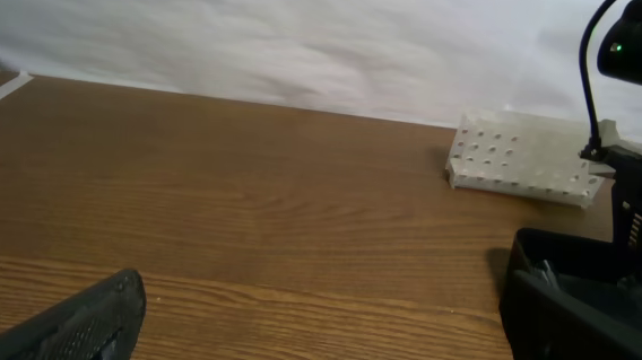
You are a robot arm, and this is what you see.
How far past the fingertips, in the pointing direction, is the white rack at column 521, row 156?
That'd be 0.350 meters.
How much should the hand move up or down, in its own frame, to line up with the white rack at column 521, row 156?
It's 0.126 meters down in the gripper's frame.
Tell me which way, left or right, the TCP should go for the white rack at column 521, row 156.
Going by the photo, right.
